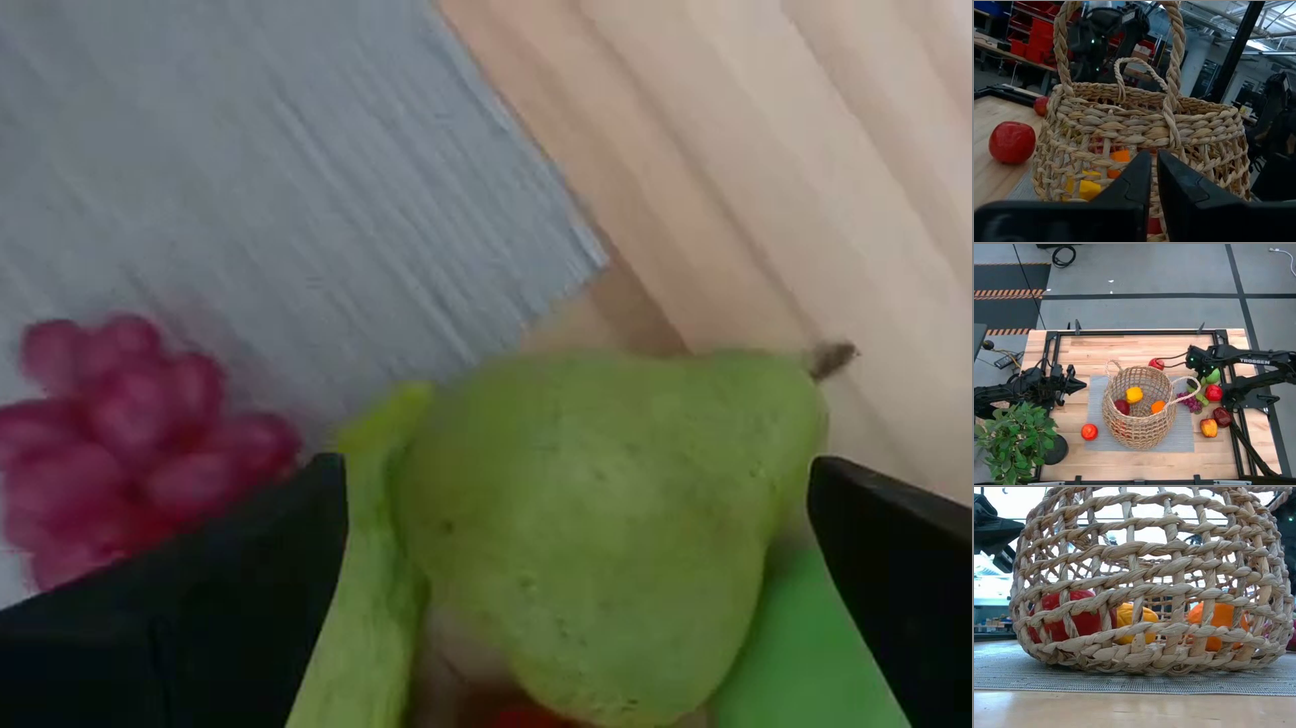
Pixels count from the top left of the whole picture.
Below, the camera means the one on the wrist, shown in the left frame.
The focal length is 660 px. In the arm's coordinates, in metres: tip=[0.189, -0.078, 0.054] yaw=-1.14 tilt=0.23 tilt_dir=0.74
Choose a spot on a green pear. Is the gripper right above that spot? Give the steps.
Green pear: pixel (604, 514)
Where the gripper would land: (590, 462)
Offset right in the picture ~ 0.003 m
Offset up in the picture ~ -0.009 m
Picture right, in the arm's axes = (cos(yaw), sin(yaw)) = (cos(-1.14), sin(-1.14)) = (0.418, -0.909)
Picture up, in the arm's axes = (-sin(yaw), cos(yaw)) = (0.909, 0.418)
Move = offset right * picture right + offset up * picture up = 0.003 * (0.418, -0.909) + (-0.009) * (0.909, 0.418) = (-0.007, -0.006) m
Target = tip + move = (0.189, -0.078) + (-0.007, -0.006) = (0.182, -0.084) m
Length of the move = sqrt((-0.007)**2 + (-0.006)**2) = 0.009 m
Lined up (within 0.02 m)? 0.009 < 0.02, so yes
